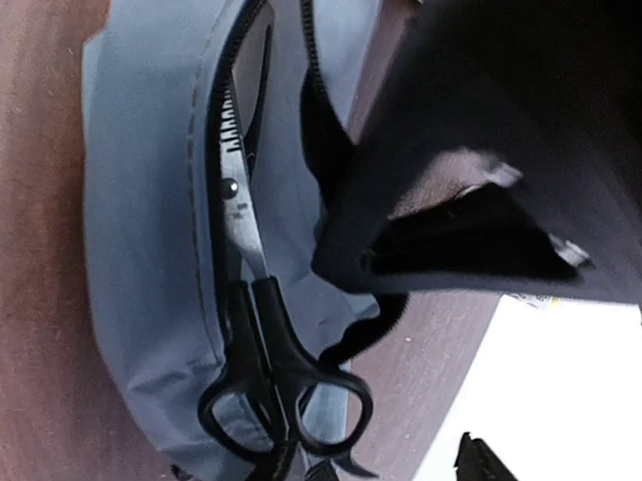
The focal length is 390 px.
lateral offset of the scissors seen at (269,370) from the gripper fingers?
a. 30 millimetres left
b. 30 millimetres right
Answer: a. 30 millimetres left
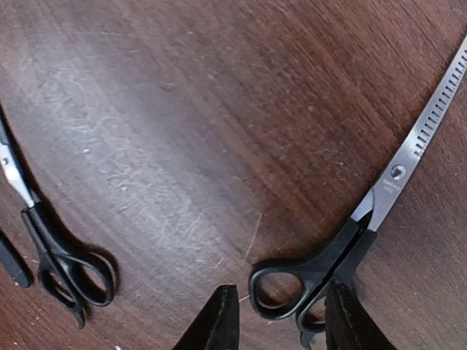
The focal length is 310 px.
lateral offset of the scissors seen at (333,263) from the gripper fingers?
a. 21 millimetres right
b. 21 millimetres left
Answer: a. 21 millimetres right
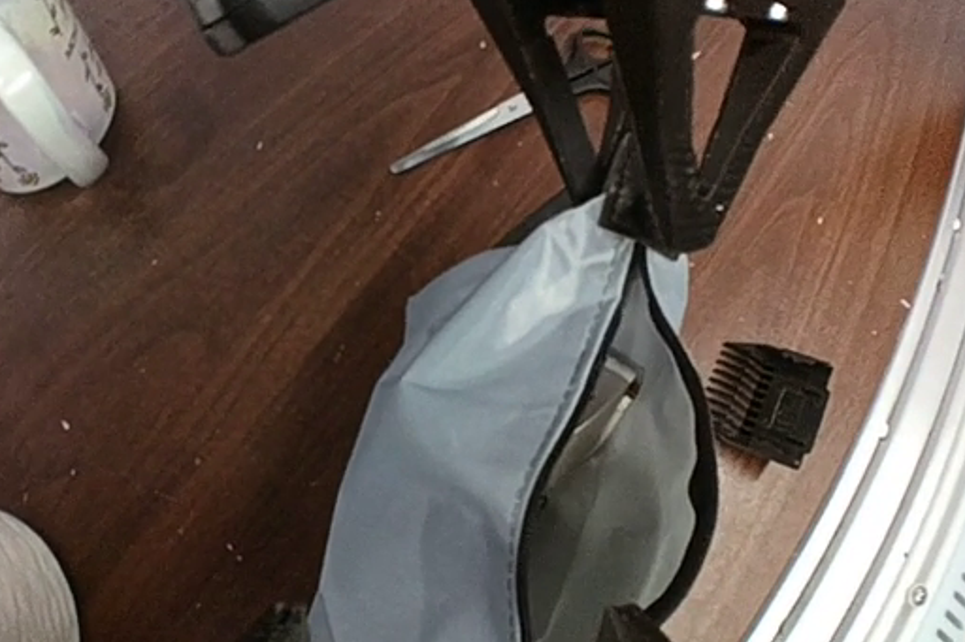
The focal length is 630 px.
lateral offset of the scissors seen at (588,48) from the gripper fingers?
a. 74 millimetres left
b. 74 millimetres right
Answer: b. 74 millimetres right
